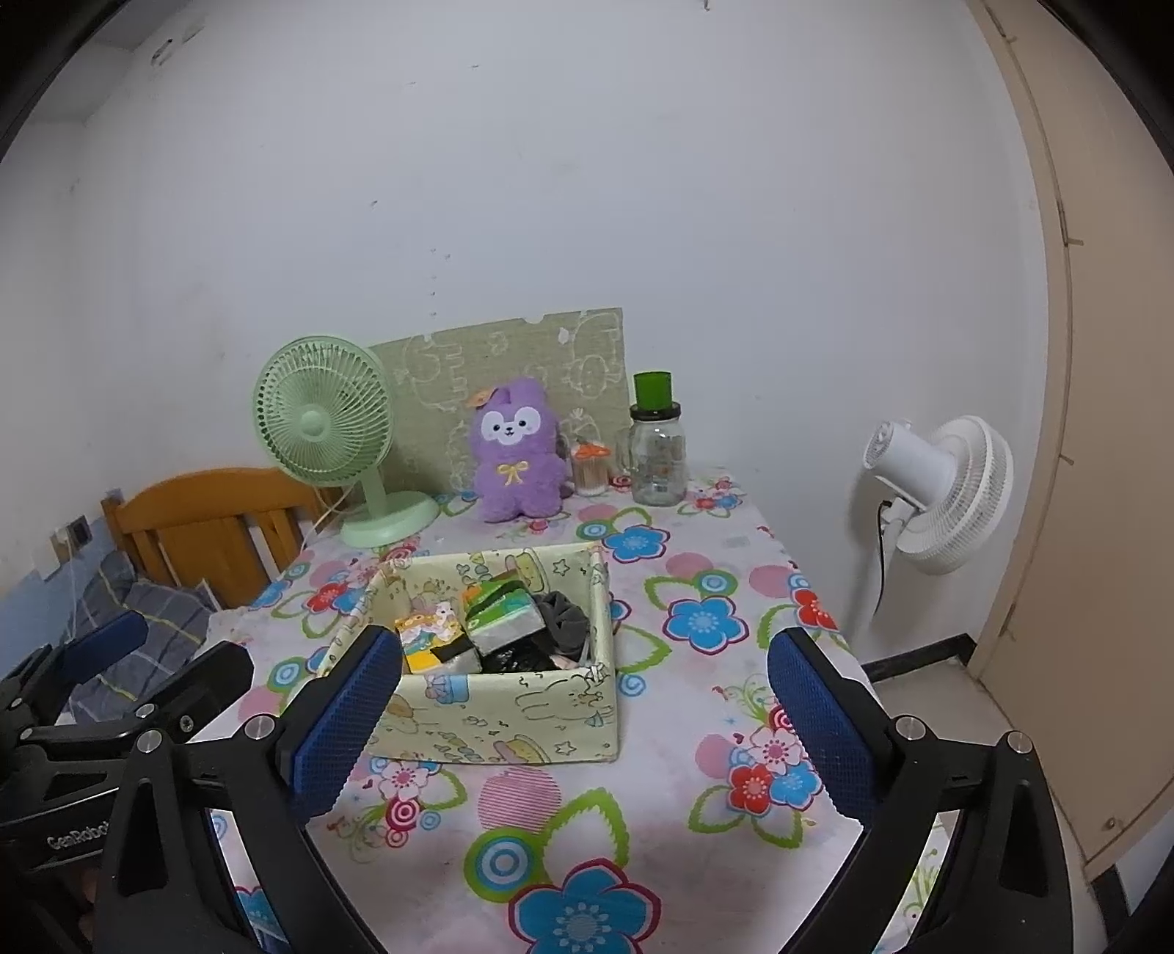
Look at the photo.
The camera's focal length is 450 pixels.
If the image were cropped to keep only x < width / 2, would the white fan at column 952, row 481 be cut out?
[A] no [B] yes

[B]

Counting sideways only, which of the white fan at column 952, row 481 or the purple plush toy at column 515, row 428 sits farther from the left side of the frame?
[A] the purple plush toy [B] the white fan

[B]

